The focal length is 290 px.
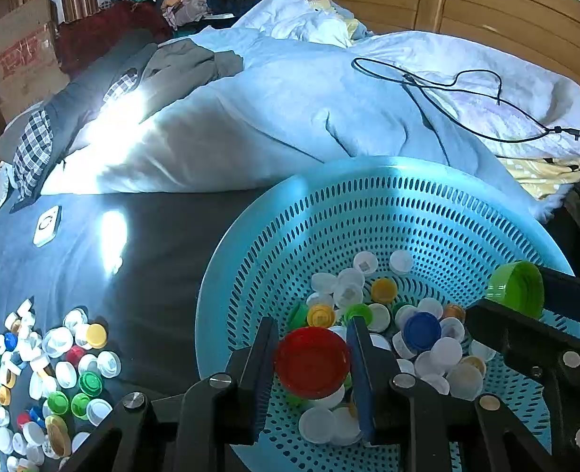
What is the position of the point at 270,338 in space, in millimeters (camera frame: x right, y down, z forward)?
(-8, 39, 105)

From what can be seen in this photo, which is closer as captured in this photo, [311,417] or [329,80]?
[311,417]

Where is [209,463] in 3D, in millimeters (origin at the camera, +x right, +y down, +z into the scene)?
(-18, 48, 46)

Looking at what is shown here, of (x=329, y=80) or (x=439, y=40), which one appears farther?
(x=439, y=40)

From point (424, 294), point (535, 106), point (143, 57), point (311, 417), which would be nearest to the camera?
point (311, 417)

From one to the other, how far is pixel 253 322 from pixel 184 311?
113mm

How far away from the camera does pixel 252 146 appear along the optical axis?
474 millimetres

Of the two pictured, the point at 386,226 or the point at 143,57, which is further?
the point at 143,57

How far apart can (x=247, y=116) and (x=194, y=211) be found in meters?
0.194

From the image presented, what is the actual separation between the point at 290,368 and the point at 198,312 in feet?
0.399

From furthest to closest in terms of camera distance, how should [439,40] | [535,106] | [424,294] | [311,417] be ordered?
[439,40] > [535,106] > [424,294] > [311,417]

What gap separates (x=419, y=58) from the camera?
0.591 m

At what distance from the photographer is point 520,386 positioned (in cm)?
19.4

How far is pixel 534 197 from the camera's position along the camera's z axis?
1.177 feet

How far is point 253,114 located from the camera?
1.594ft

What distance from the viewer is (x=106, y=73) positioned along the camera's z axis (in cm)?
64.3

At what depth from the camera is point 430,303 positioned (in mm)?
291

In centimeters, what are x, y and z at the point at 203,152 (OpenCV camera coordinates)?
(-15.4, -14.9, 48.6)

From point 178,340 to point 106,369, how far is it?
3.90 inches

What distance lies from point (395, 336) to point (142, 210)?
436 mm

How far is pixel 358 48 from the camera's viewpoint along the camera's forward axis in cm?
70.5

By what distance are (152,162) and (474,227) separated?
52.6cm

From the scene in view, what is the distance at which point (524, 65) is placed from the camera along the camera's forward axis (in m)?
0.476
